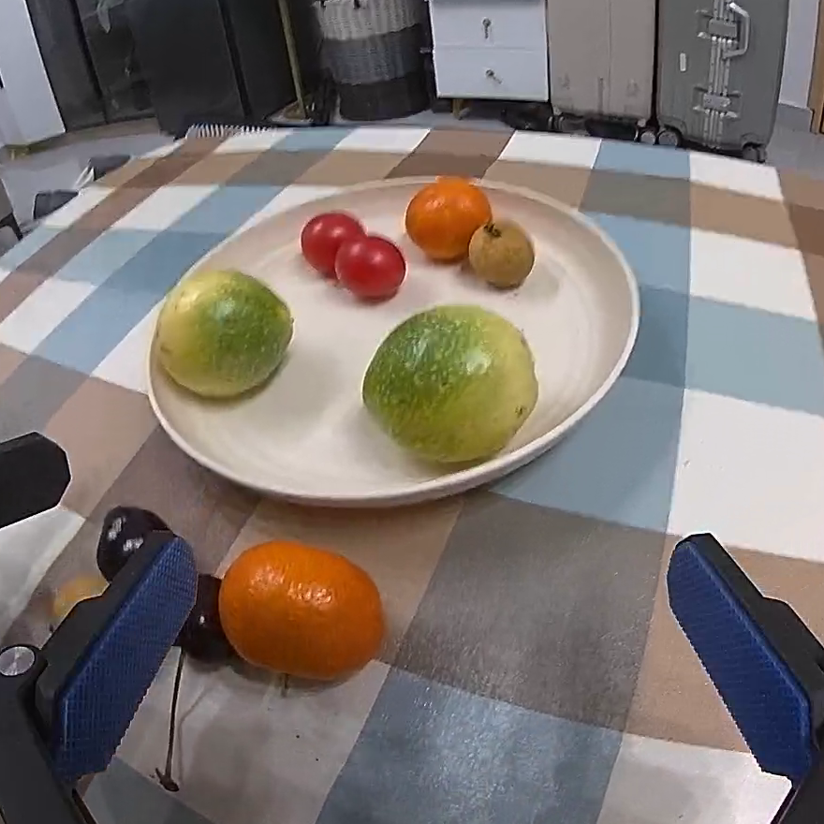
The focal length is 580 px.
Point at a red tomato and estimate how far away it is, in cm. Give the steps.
Location: (335, 228)
Endpoints: (310, 264), (346, 213)
Size in pixels = sqrt((346 - 310)**2 + (264 - 213)**2) = 62 px
Physical size ~ 3.1 cm
Distance from the camera = focal length * physical size / size in pixels = 580 * 3.1 / 62 = 29.0 cm
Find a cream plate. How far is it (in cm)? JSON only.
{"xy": [303, 440], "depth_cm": 20.7}
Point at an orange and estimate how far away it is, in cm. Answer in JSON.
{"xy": [299, 609], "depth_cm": 12.7}
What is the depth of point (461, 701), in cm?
13.8
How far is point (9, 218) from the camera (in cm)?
145.4
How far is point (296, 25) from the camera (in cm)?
179.4
